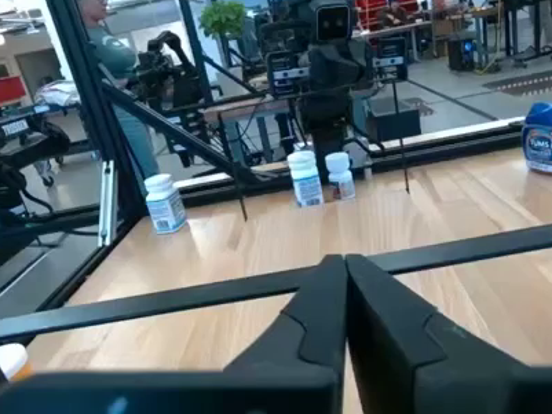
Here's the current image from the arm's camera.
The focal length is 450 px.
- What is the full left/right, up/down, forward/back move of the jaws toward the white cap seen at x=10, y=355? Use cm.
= 23.9 left / 17.3 down / 17.5 forward
